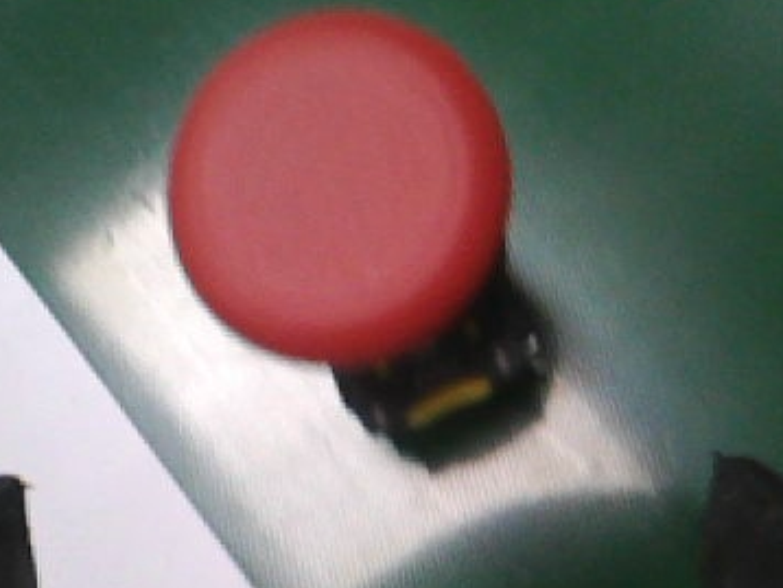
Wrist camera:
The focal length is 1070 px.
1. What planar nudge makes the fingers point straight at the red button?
left by 0.2in, up by 1.6in
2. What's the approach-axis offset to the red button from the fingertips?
0.4in
